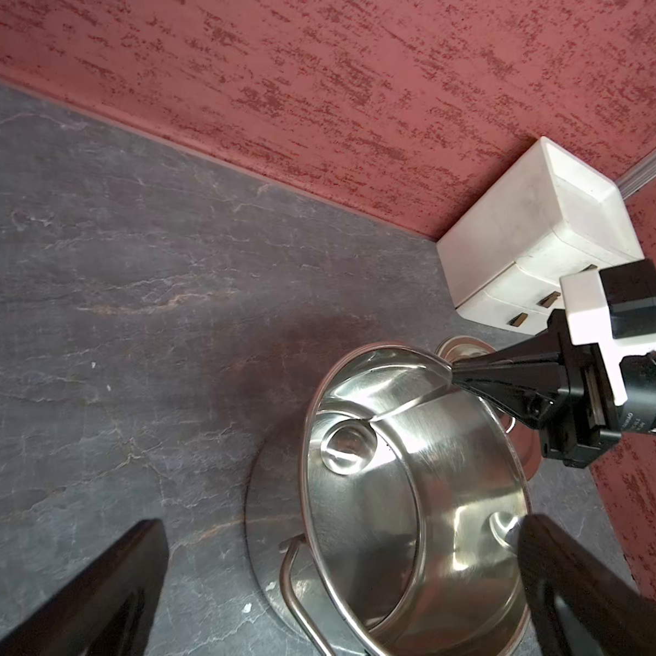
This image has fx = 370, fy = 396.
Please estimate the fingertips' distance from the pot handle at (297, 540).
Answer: 202 mm
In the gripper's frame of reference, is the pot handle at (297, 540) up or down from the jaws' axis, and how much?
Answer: down 165 mm
